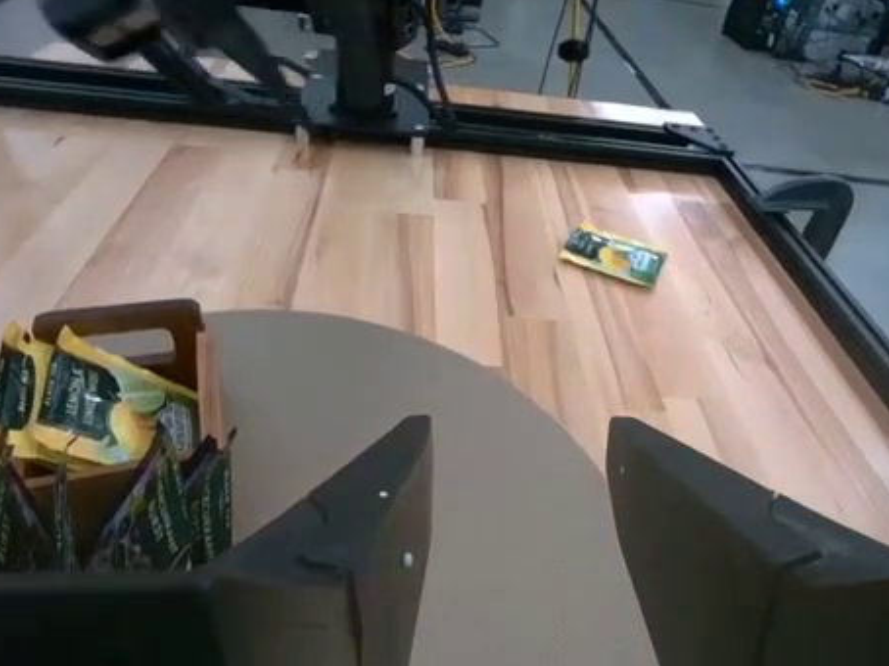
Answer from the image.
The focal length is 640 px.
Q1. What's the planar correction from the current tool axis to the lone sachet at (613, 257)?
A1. right 10.3 cm, down 6.3 cm

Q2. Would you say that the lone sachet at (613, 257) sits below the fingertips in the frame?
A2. no

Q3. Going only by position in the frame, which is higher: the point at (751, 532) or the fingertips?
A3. the fingertips

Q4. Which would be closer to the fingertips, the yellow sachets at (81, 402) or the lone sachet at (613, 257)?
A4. the yellow sachets

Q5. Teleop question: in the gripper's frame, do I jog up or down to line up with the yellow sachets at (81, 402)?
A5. down

